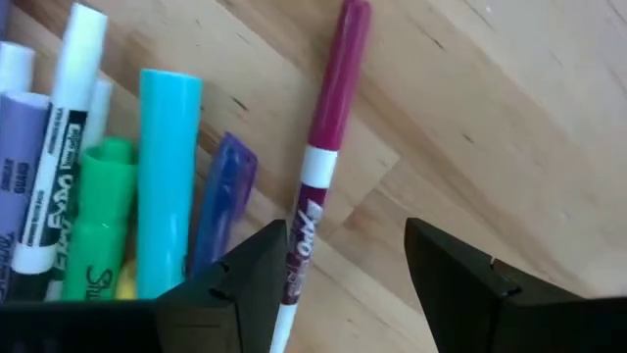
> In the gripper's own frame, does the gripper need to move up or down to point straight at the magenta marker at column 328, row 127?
Up.
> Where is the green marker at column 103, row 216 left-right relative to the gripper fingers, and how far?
Left 8.4 cm.
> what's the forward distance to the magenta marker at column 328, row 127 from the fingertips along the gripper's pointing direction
~1.0 cm.
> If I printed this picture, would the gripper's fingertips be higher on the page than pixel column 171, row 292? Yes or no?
Yes.
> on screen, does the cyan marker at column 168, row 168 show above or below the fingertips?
Above.
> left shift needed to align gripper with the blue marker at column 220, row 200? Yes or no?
Yes.
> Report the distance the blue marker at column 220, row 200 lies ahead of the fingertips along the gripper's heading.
~0.5 cm.
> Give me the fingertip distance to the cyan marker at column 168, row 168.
~6.3 cm.
